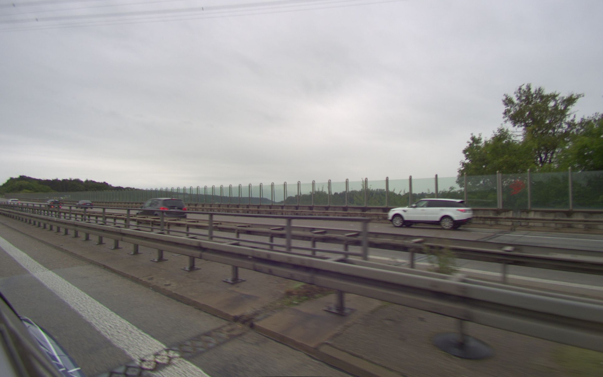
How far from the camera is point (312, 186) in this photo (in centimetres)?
3167

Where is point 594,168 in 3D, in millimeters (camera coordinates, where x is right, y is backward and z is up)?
(21593, -22762, 1319)

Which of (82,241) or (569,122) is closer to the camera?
(82,241)

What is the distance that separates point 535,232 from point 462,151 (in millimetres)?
14569

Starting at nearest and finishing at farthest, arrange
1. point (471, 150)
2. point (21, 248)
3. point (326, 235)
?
point (21, 248), point (326, 235), point (471, 150)

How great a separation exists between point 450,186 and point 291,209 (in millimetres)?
15764

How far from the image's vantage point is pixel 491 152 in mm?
24432

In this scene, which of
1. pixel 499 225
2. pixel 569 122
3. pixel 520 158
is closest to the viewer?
pixel 499 225

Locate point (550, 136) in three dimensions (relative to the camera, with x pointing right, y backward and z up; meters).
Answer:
(32.10, -39.60, 6.26)

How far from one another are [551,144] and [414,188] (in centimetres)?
1939

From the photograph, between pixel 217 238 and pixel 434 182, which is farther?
pixel 434 182

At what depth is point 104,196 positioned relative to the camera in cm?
7473

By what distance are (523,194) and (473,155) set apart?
18.8ft

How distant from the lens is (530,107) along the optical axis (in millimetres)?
35568

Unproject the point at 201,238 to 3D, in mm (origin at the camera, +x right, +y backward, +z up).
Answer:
(-3777, -12418, -1953)

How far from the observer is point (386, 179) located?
26283mm

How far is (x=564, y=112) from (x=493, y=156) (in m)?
19.1

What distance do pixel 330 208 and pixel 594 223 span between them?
18374mm

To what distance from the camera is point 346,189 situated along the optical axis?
95.1ft

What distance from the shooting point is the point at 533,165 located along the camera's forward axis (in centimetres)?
2179

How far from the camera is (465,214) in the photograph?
57.0ft

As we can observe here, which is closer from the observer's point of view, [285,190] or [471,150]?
[471,150]

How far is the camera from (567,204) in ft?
69.3
